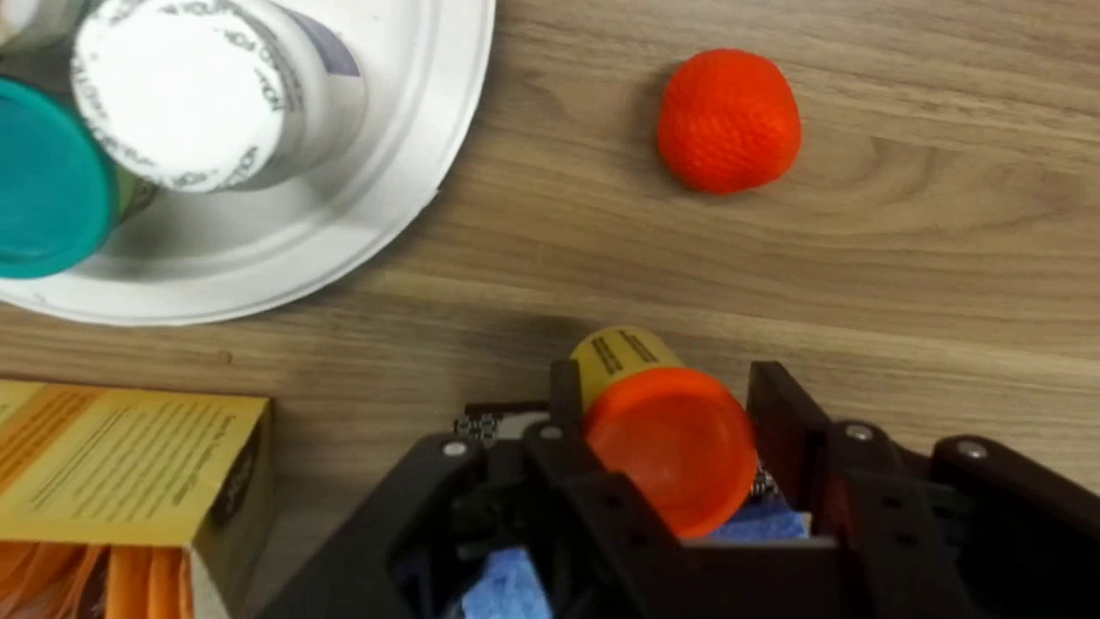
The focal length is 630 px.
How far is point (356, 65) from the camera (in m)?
0.19
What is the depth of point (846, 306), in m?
0.26
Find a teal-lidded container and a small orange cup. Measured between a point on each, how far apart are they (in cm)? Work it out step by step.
Teal-lidded container: at (48, 185), depth ~ 15.8 cm
Small orange cup: at (675, 448), depth ~ 16.5 cm
Offset across the image ~ 17.2 cm
Depth offset = 16.5 - 15.8 = 0.7 cm
Straight-line distance = sqrt(offset across the image**2 + depth offset**2) = sqrt(17.2**2 + 0.7**2) = 17.2 cm
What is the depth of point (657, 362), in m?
0.17
